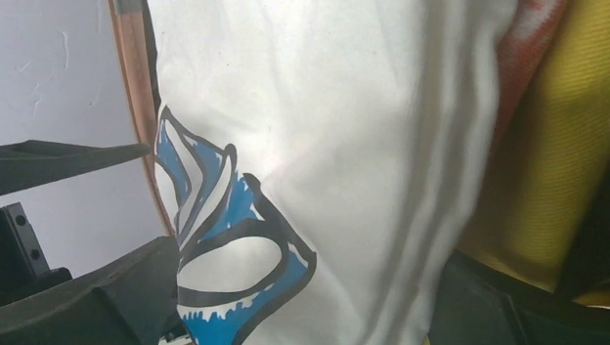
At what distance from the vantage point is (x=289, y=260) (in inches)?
5.68

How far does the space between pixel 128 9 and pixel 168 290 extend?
0.258 meters

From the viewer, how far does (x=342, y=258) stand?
0.123 meters

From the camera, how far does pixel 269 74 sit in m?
0.157

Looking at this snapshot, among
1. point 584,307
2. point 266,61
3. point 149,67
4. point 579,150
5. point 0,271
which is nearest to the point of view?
point 584,307

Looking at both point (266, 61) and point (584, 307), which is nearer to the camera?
point (584, 307)

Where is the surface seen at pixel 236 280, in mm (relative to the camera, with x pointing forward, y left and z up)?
(168, 28, -44)

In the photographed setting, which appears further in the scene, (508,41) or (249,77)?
(249,77)

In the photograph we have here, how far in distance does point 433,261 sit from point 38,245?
0.221 m

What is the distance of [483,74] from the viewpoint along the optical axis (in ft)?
0.308

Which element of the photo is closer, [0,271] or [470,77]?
[470,77]

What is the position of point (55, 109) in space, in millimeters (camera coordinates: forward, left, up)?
(702, 418, 104)

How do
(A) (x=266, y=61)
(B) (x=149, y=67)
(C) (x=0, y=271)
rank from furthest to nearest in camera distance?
(B) (x=149, y=67), (C) (x=0, y=271), (A) (x=266, y=61)

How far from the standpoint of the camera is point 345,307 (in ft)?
0.408

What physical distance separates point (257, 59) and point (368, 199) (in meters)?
0.081

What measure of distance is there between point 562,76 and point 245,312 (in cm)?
12.6

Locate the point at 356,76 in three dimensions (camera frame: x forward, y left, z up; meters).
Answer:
(0.108, -0.013, 0.024)

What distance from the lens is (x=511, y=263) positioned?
13.5 cm

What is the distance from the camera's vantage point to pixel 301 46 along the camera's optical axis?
0.129 metres

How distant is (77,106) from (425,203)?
2.464 ft

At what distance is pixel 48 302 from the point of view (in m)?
0.084

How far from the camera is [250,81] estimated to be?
6.85 inches

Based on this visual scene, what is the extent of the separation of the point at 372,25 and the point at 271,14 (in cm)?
5.9
